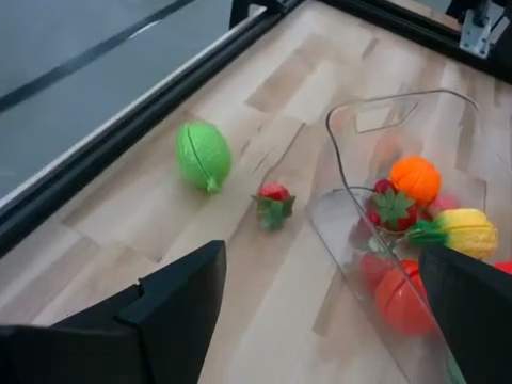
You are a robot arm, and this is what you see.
Of the small strawberry located at [274, 198] and the red strawberry located at [373, 265], how many sit further right in the photo than the red strawberry located at [373, 265]: none or one?
none
Suppose the red strawberry located at [373, 265] is centered in the frame; which way should the camera turn to center the small strawberry located at [274, 198] instead, left or right?
left
